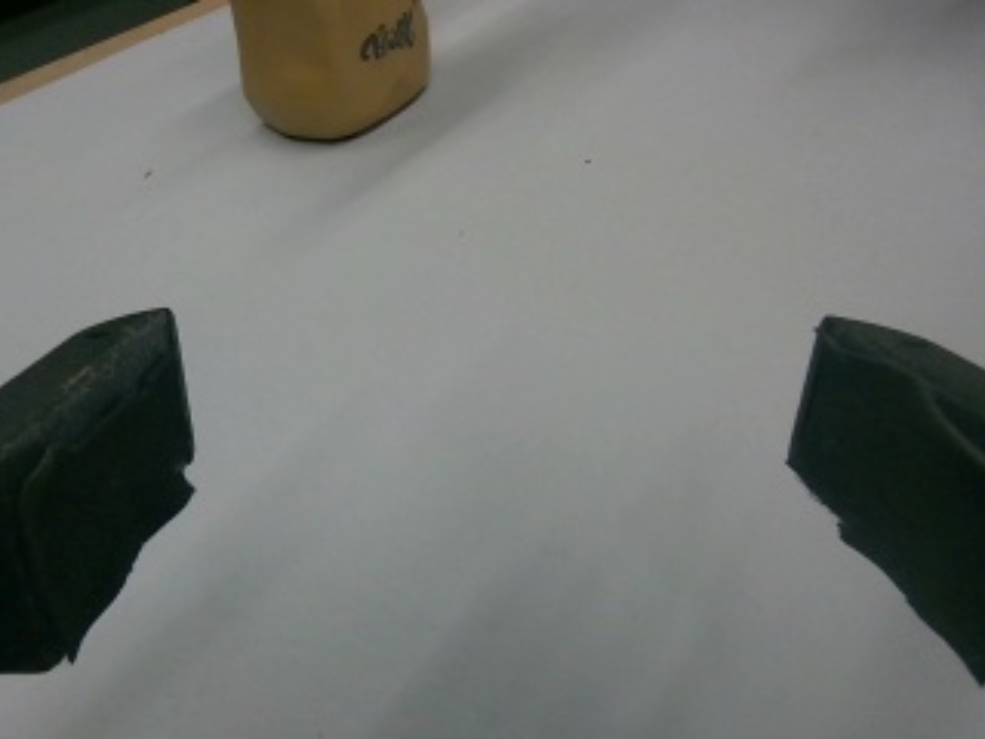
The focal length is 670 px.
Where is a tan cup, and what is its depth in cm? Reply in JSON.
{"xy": [330, 53], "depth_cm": 25.4}
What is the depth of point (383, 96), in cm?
27.7
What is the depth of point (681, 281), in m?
0.20
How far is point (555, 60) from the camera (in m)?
0.32
